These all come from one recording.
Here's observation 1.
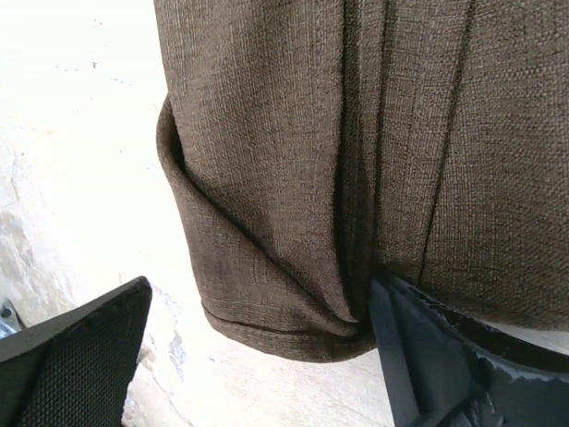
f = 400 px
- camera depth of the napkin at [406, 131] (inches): 4
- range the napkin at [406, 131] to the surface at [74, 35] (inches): 7
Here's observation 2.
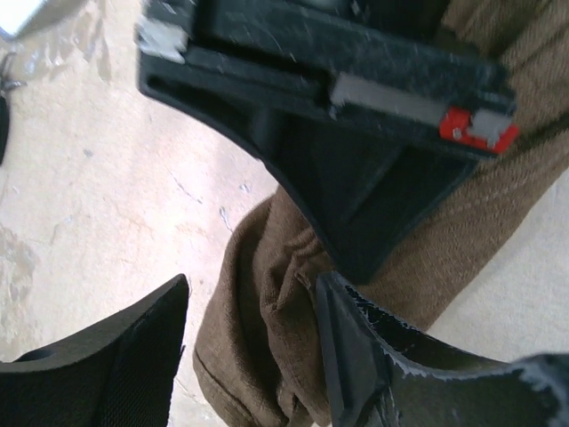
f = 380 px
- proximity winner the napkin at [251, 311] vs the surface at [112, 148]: napkin at [251, 311]
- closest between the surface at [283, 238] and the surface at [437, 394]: surface at [437, 394]
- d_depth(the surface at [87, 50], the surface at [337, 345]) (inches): 6
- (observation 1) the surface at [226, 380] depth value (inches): 9
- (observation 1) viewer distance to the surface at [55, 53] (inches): 8
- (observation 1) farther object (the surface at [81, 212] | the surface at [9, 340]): surface at [81, 212]
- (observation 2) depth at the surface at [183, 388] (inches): 9
